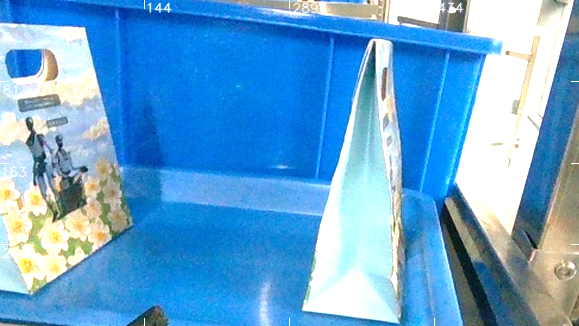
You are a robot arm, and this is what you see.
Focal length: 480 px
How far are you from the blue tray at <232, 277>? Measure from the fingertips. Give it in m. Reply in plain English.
0.237 m away.
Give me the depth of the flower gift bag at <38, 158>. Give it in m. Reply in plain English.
That's 0.304 m.
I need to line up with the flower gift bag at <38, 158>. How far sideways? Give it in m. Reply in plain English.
For the flower gift bag at <38, 158>: 0.195 m to the left.
